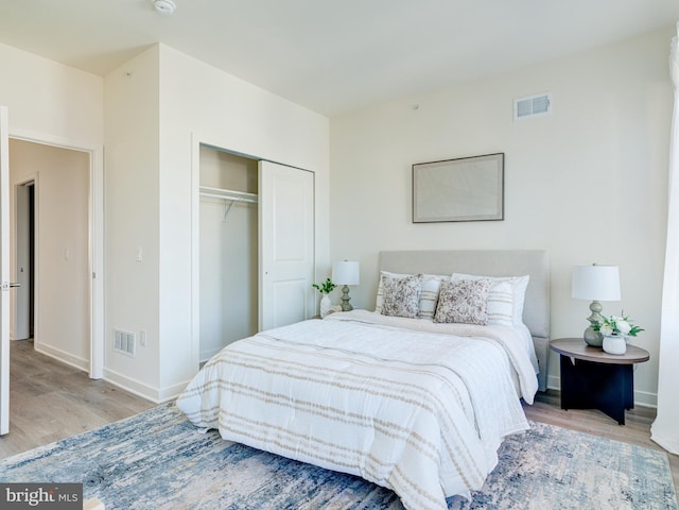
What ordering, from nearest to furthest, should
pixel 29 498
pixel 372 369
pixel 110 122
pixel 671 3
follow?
pixel 29 498 → pixel 372 369 → pixel 671 3 → pixel 110 122

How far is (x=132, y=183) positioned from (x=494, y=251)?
3201 millimetres

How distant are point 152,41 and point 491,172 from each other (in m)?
3.02

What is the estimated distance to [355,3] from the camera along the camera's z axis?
8.45ft

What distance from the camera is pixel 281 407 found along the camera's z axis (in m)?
2.12

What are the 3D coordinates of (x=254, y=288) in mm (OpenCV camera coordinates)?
(-1002, 392, 4668)

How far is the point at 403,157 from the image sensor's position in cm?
420

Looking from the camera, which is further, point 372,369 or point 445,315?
point 445,315

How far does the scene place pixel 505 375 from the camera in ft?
7.97

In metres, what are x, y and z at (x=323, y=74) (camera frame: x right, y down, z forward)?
(-0.15, -1.64, 3.63)

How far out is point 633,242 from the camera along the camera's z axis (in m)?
3.02

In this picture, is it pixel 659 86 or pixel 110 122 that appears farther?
pixel 110 122

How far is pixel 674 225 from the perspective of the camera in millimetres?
2541

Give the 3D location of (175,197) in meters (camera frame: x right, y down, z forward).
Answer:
(-1.32, -0.47, 3.21)

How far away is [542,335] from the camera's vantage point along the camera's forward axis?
3291mm

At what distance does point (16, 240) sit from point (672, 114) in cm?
695

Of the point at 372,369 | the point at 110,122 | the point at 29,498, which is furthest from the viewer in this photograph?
the point at 110,122

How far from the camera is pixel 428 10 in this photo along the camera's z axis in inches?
104

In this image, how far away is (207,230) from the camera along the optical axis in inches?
163

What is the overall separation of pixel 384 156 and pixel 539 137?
1532 mm

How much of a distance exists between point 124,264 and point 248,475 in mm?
2206

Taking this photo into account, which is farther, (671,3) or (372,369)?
(671,3)

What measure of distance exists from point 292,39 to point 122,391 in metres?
3.16
